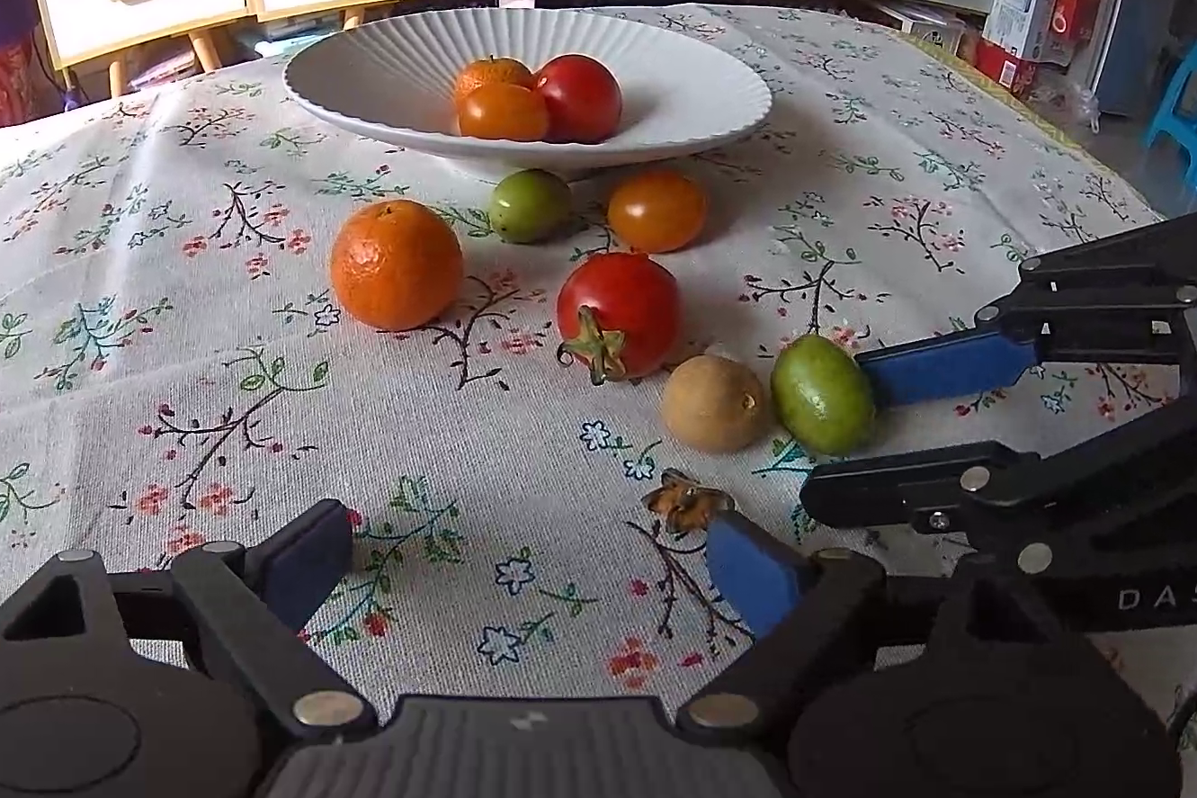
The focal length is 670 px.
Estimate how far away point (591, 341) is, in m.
0.175
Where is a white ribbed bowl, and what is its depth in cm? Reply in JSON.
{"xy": [665, 56], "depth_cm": 30.6}
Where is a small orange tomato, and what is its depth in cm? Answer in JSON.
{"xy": [656, 210], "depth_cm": 22.1}
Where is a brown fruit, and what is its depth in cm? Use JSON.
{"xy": [715, 402], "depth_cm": 16.0}
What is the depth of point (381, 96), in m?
0.274
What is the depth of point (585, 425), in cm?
17.8
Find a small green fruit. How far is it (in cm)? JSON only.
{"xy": [531, 206], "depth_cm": 22.3}
